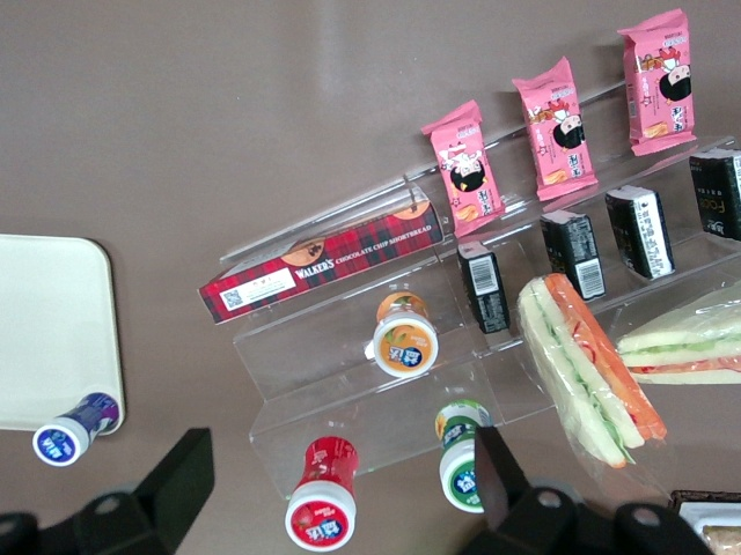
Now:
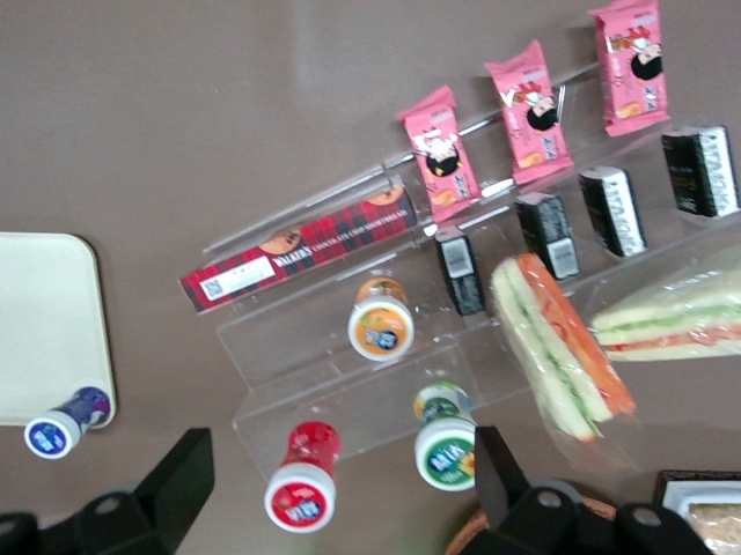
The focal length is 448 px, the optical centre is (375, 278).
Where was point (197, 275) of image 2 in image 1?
[216, 285]
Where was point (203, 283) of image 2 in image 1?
[222, 294]
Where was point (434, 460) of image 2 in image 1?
[461, 482]
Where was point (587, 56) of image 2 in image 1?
[613, 74]
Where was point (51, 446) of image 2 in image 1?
[59, 454]
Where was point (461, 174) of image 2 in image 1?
[485, 189]
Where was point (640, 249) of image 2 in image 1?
[668, 271]
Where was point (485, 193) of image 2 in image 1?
[508, 209]
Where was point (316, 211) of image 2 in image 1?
[338, 222]
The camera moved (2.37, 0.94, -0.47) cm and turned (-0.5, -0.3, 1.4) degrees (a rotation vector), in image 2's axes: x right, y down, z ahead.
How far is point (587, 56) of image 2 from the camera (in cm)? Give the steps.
Same point in image 1: (613, 74)
Lens distortion: small
Without the rotation = (613, 74) rotated by (0.5, 0.3, -1.4) degrees = (612, 63)
Shift in x = 612 - 587 = 25 px
Pixels from centre = 612 - 375 = 237 px
Depth = (focal length * move right - pixels from centre * move ahead) / shift = (448 * 2.37 - 237 * (-0.47)) / 25 = (1061.76 - (-111.39)) / 25 = 1173.15 / 25 = 46.9 cm
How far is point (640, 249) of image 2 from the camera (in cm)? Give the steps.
Same point in image 1: (668, 271)
Lens distortion: small
Without the rotation = (668, 271) rotated by (0.5, 0.3, -1.4) degrees = (671, 260)
Shift in x = 671 - 640 = 31 px
Pixels from centre = 671 - 375 = 296 px
Depth = (focal length * move right - pixels from centre * move ahead) / shift = (448 * 2.37 - 296 * (-0.47)) / 31 = (1061.76 - (-139.12)) / 31 = 1200.88 / 31 = 38.7 cm
